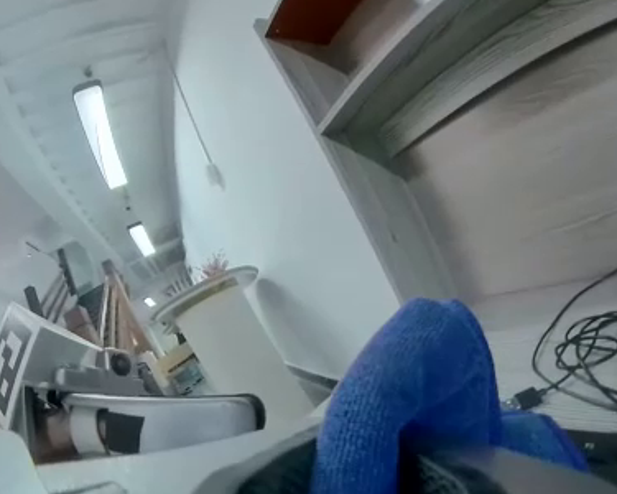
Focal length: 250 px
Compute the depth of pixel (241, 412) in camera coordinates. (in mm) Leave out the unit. 108
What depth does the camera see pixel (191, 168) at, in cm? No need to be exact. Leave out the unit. 184
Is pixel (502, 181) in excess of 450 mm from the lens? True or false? False
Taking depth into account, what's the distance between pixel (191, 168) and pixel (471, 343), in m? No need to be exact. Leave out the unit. 2.09
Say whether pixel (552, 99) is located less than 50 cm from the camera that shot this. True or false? True
